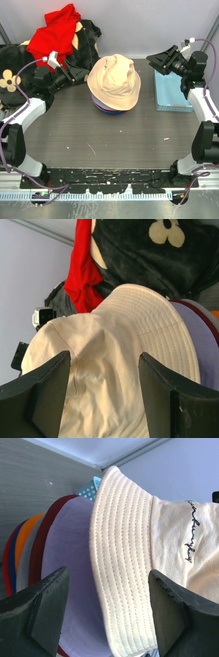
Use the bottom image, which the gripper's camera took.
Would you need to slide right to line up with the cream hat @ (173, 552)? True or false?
true
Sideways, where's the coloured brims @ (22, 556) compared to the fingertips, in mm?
98 millimetres to the left
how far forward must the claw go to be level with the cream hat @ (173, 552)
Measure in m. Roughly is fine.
~0.04 metres
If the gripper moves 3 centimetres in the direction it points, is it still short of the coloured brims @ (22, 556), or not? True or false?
true
